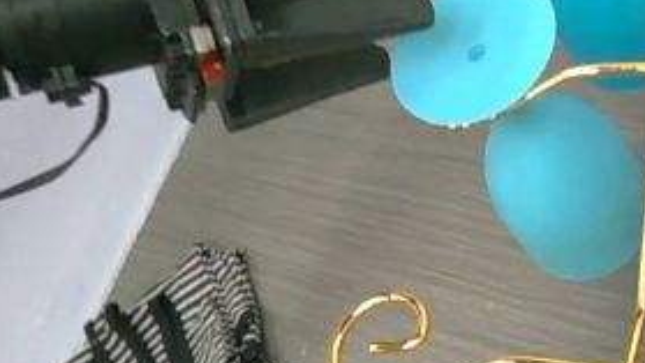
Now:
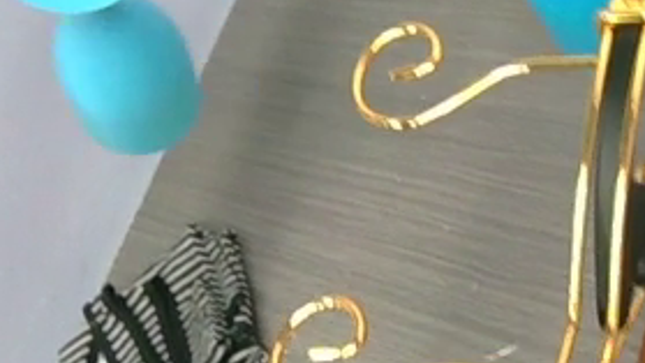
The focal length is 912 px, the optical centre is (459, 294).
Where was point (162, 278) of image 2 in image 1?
[168, 296]
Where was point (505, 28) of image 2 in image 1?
hidden
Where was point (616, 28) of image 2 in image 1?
out of view
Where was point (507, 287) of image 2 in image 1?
[523, 305]
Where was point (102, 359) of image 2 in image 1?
out of view
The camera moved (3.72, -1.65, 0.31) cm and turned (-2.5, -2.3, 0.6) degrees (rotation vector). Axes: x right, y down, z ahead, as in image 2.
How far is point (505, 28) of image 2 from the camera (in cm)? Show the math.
Same point in image 1: hidden, so can't triangulate
Depth ≈ 71.0 cm
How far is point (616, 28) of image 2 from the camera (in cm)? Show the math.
Same point in image 1: out of view, so can't triangulate
Depth ≈ 30.9 cm
